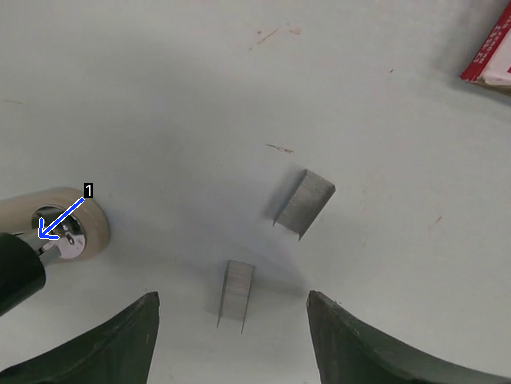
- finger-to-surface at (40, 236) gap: 0.082 meters
